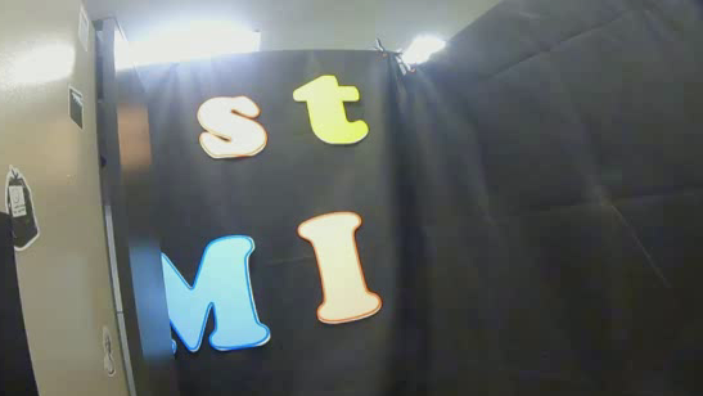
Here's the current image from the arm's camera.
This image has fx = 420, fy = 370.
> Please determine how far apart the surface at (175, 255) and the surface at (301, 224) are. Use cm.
33.3
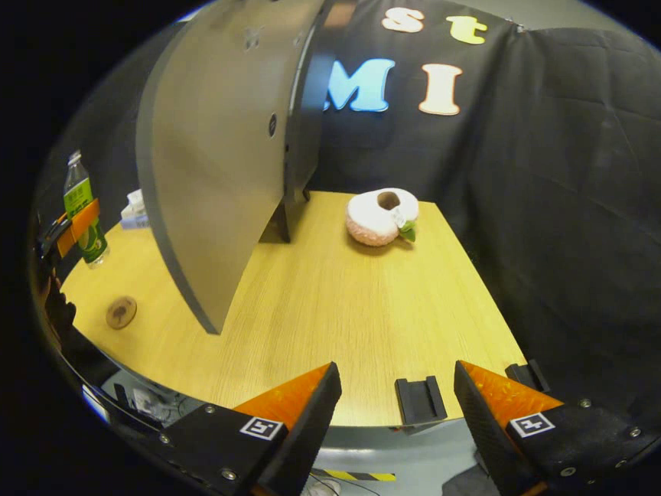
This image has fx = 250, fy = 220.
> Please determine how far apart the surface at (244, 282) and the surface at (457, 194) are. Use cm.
88.3
